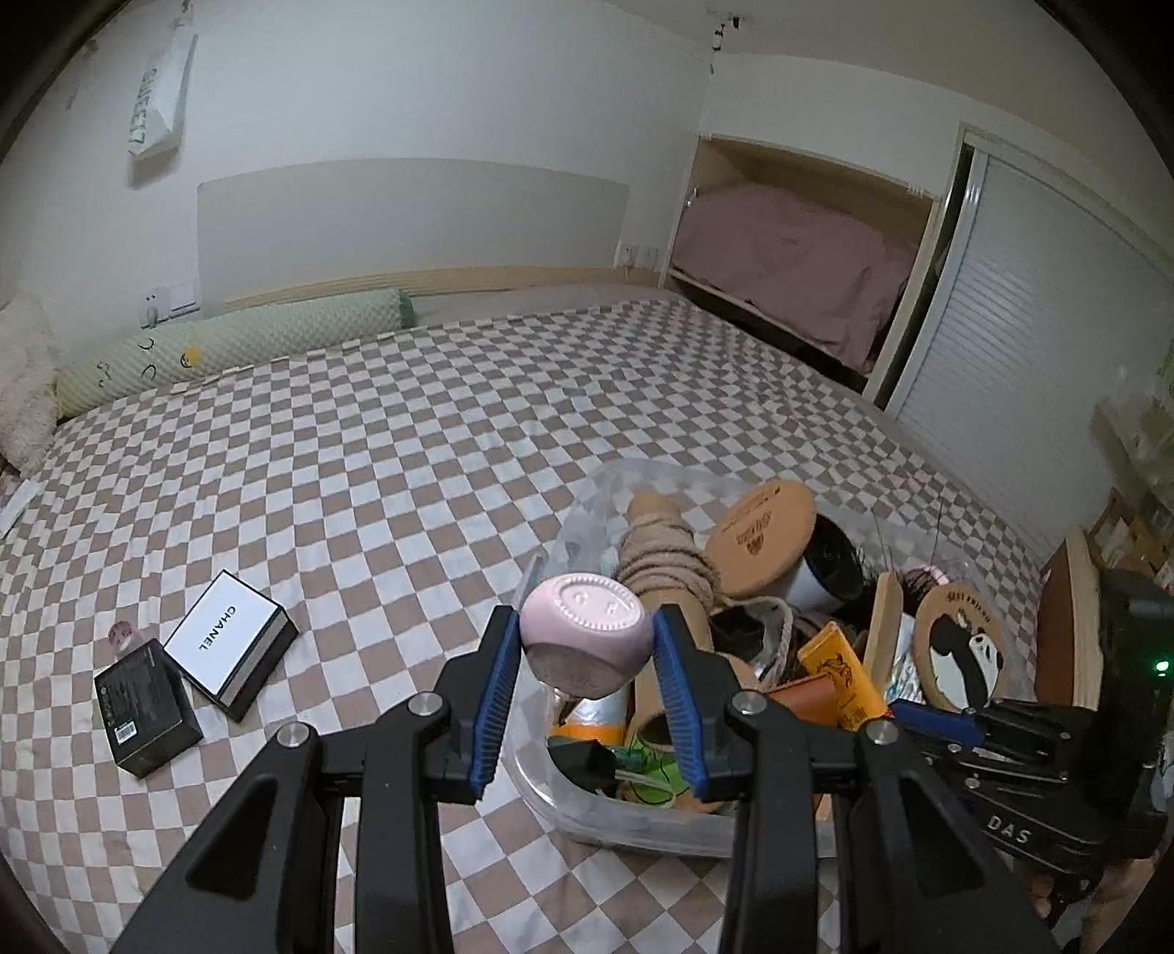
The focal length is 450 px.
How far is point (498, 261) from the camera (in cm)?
107.9
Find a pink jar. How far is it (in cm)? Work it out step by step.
Location: (588, 632)
Edges: (525, 651), (651, 619)
Apparent size = sqrt((651 - 525)^2 + (651 - 619)^2) = 130 px
Real size: about 3.2 cm
Distance from the camera = focal length * real size / apparent size = 450 * 3.2 / 130 = 11.1 cm
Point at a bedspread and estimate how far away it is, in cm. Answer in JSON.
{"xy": [441, 412], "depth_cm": 69.3}
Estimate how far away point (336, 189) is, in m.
0.71
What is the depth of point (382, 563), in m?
0.45
